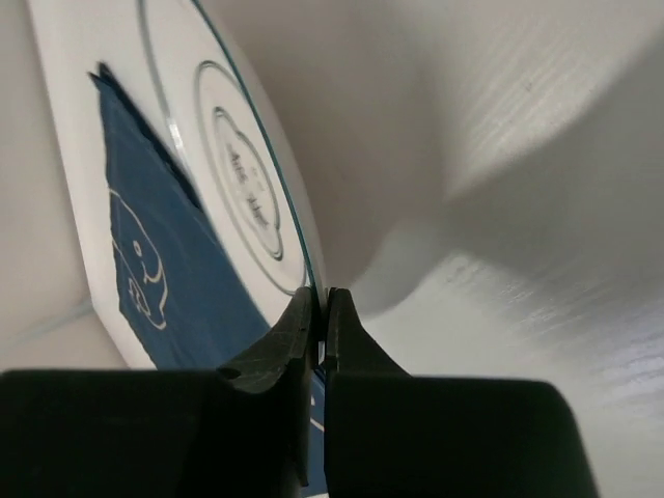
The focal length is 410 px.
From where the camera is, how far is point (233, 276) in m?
0.289

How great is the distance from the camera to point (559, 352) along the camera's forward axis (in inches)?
5.16

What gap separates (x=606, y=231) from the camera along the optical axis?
10.7cm

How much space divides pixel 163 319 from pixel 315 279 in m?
0.419

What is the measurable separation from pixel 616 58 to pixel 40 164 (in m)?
0.671

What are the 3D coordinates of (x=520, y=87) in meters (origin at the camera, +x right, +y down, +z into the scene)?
(0.048, -0.043, 0.109)

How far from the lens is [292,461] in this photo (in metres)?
0.066

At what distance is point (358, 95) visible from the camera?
5.81 inches

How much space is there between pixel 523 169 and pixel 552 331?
2.11 inches

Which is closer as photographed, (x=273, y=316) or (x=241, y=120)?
(x=241, y=120)

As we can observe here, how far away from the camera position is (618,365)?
0.389ft

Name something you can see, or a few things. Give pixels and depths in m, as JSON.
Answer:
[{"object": "navy whale placemat", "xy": [155, 260], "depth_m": 0.421}, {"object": "white plate", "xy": [239, 176], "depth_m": 0.219}]

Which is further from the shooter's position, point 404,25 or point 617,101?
point 404,25

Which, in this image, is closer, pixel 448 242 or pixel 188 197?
pixel 448 242

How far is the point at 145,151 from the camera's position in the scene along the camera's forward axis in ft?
1.053

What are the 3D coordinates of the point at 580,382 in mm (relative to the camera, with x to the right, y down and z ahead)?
(77, 44, 130)

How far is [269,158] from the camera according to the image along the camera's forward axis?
185mm

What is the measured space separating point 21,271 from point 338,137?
2.565ft
